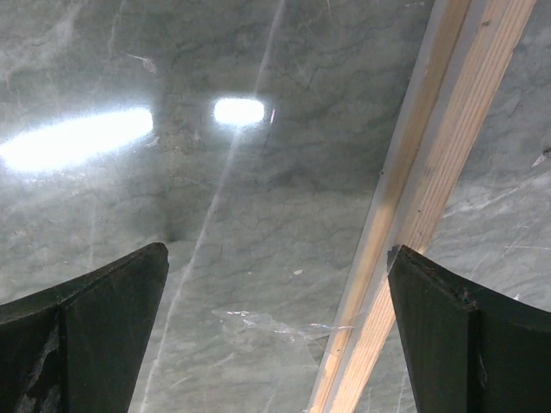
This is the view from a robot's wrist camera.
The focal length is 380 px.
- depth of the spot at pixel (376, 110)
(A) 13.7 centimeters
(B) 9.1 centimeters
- A
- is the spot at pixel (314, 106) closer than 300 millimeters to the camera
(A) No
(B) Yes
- B
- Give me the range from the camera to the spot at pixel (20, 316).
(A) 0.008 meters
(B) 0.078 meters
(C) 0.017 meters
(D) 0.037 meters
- B
